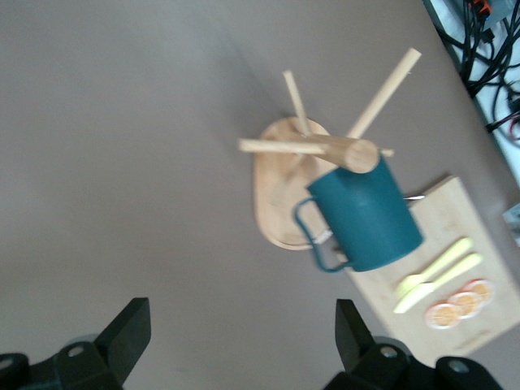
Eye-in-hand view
Say the ribbed dark teal mug is blown rightward. Does it drift toward the edge or the middle of the image? Format: JSON
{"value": "the edge"}

Does moving the ribbed dark teal mug a short way to the right in the image take it farther from the light wooden mug tree? Format: JSON
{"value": "yes"}

If the camera's view of one object were obstructed by the other after lining them up, which would be doing the obstructing, the light wooden mug tree or the ribbed dark teal mug? Format: JSON
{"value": "the ribbed dark teal mug"}

If the ribbed dark teal mug gets picked up only if it is not closer to the camera than the light wooden mug tree, does the ribbed dark teal mug get picked up? Format: JSON
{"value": "no"}

